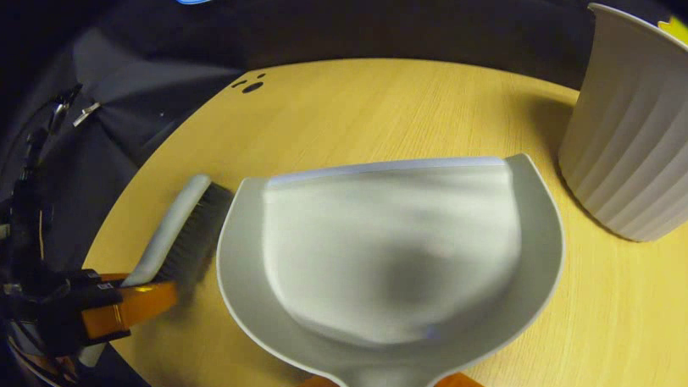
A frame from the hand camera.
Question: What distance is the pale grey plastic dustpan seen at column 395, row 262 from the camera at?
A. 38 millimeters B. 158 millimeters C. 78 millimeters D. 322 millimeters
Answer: B. 158 millimeters

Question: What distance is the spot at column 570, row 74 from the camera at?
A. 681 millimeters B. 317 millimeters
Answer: B. 317 millimeters

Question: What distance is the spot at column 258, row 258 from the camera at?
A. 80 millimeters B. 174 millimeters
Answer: B. 174 millimeters

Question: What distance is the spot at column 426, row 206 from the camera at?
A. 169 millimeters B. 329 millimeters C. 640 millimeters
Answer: A. 169 millimeters

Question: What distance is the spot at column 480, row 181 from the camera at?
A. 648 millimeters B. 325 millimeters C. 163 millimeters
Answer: C. 163 millimeters

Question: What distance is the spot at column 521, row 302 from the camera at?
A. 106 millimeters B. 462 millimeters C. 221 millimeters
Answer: A. 106 millimeters

